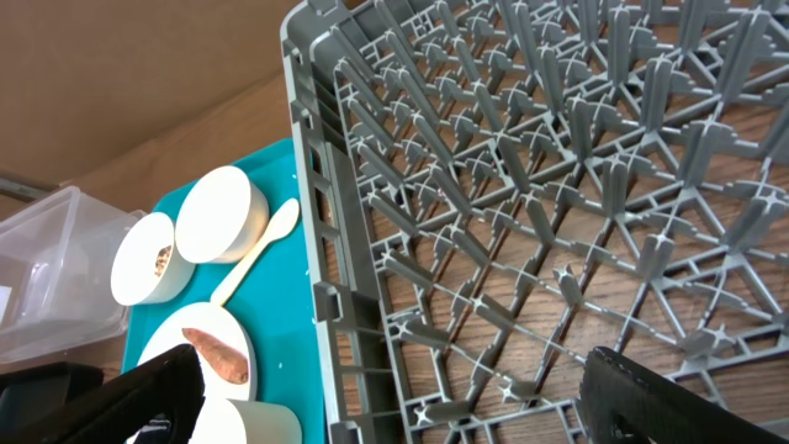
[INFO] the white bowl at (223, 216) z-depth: 459 mm.
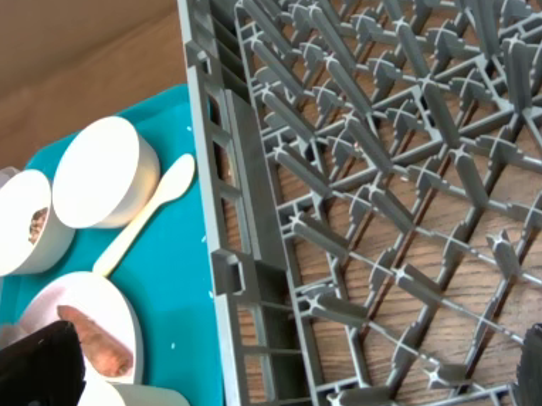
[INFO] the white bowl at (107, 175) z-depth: 462 mm.
